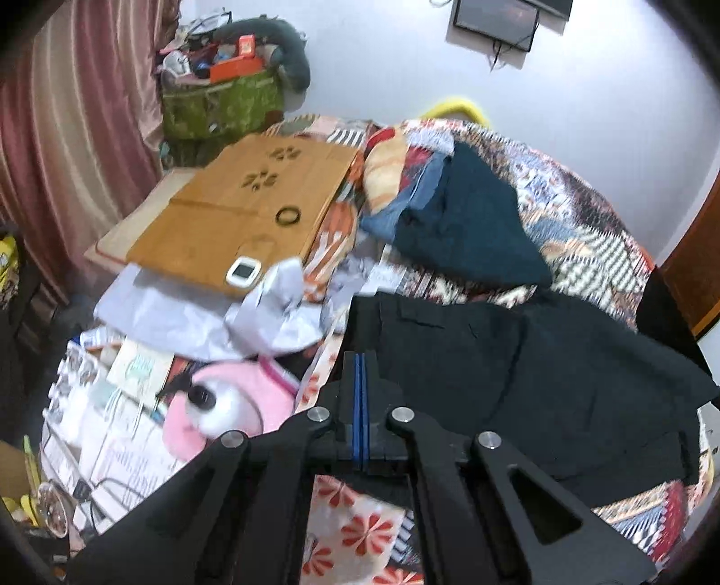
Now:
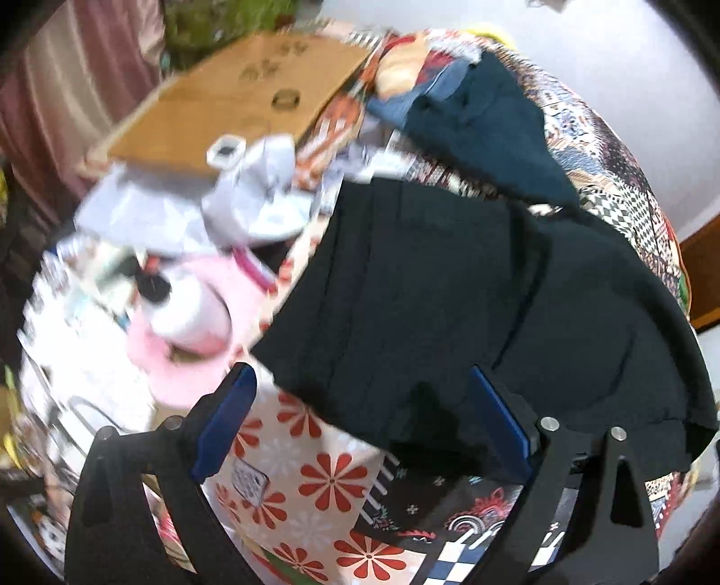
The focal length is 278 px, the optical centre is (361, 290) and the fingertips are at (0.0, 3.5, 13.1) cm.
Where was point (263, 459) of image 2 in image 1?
[311, 524]
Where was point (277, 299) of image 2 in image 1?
[309, 404]
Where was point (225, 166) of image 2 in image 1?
[243, 284]
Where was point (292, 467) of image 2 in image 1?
[334, 528]
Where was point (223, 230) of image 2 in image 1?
[248, 343]
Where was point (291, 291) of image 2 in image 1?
[318, 397]
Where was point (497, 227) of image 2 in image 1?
[480, 322]
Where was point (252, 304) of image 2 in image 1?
[281, 407]
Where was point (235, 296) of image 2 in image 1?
[265, 400]
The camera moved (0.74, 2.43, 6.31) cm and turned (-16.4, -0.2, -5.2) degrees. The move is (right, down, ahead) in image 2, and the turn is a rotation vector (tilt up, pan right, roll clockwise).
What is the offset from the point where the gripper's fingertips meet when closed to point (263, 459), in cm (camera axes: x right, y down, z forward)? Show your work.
Match in image 1: (311, 524)
Lens distortion: too large to triangulate
Estimated depth ≈ 14.5 cm
Right of the camera ≈ -6.2 cm
Down from the camera ≈ 10.8 cm
From the fingertips = (right, down, depth) − fingertips = (-6.2, 10.8, 14.5) − (0.0, 3.5, 13.1) = (-6.2, 7.3, 1.4) cm
Is that point where the fingertips would close? no
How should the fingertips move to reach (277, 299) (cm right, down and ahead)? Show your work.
Match in image 1: (309, 404)
Lens distortion: too large to triangulate
Estimated depth ≈ 19.9 cm
Right of the camera ≈ -6.2 cm
Down from the camera ≈ 0.7 cm
From the fingertips = (right, down, depth) − fingertips = (-6.2, 0.7, 19.9) − (0.0, 3.5, 13.1) = (-6.2, -2.8, 6.8) cm
Is that point where the fingertips would close? no
